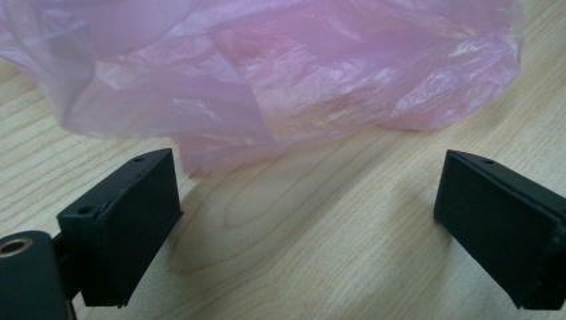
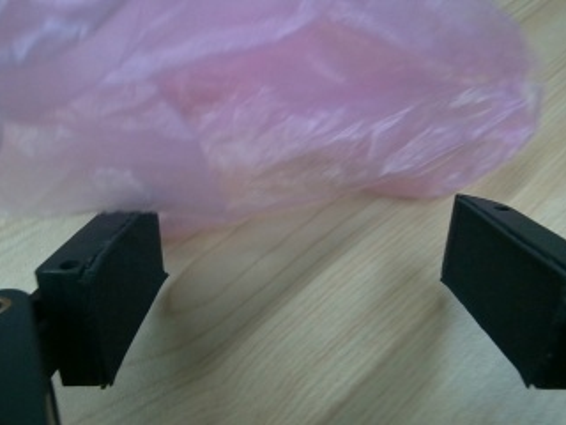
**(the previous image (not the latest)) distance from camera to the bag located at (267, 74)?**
around 110 mm

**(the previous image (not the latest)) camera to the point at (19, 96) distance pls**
around 121 mm

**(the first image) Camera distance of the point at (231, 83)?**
around 109 mm

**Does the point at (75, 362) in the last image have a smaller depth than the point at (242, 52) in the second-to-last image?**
yes

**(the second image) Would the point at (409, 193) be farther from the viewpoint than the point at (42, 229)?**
yes

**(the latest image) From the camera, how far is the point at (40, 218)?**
around 100 mm

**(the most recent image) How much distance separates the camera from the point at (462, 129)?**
around 96 mm

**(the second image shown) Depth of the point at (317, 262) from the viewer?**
around 112 mm

